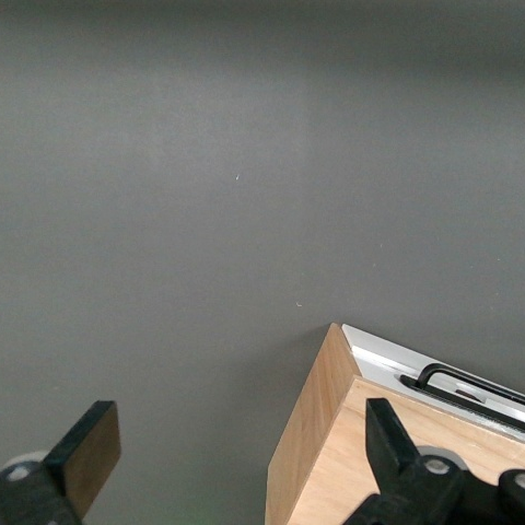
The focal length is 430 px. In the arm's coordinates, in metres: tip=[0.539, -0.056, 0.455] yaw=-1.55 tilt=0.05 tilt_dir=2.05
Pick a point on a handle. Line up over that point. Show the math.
Handle: pixel (433, 369)
Where the gripper would land: (277, 274)
Gap right in the image ~ 0.178 m
Gap up in the image ~ -0.089 m
Image right, in the arm's axes = (cos(yaw), sin(yaw)) = (cos(-1.55), sin(-1.55)) = (0.021, -1.000)
Image up, in the arm's axes = (-sin(yaw), cos(yaw)) = (1.000, 0.021)
Move = gap right * image right + gap up * image up = 0.178 * (0.021, -1.000) + (-0.089) * (1.000, 0.021) = (-0.085, -0.180) m
Target = tip + move = (0.539, -0.056) + (-0.085, -0.180) = (0.454, -0.236) m
Distance to move = sqrt((-0.085)**2 + (-0.180)**2) = 0.199 m
Lined up already (within 0.02 m)? 0.199 >= 0.02, so no
